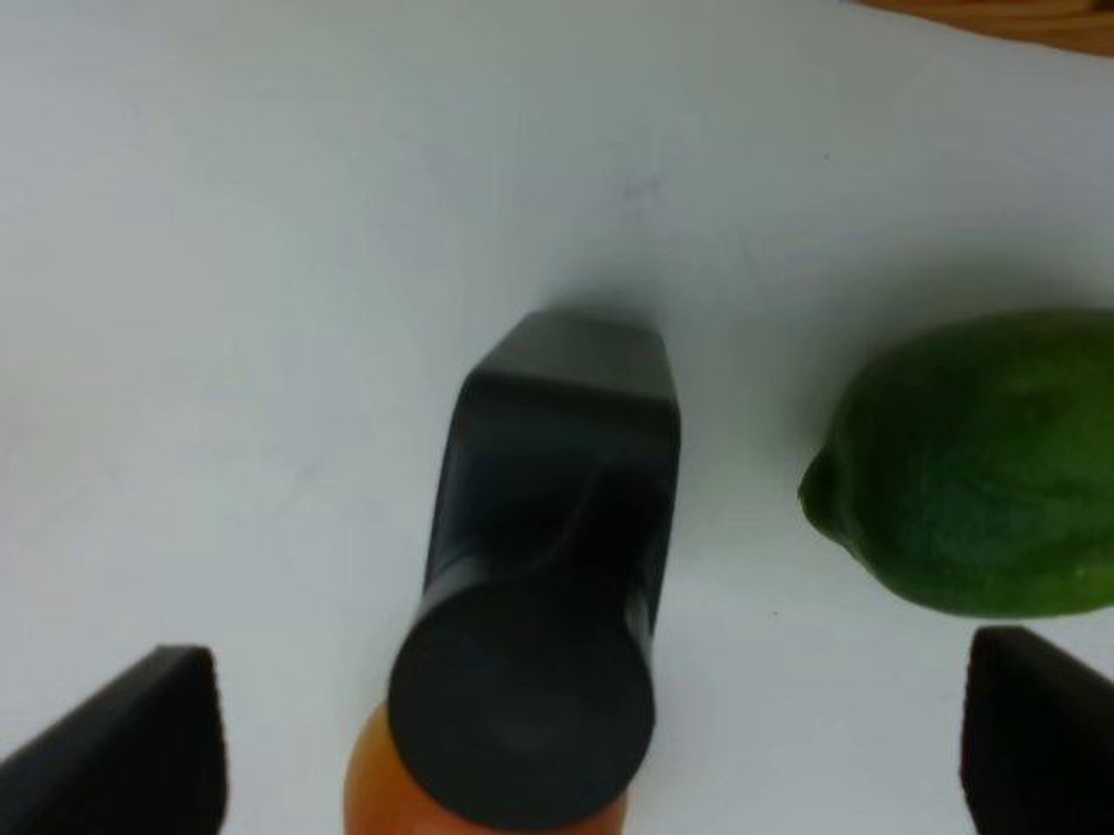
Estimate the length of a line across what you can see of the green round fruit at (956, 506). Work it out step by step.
Real size: about 6.0 cm
Endpoints: (956, 326), (956, 613)
Size in pixels = 613 - 326 = 287 px
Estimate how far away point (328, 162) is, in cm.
24.5
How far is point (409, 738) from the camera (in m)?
0.126
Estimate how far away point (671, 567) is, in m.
0.261
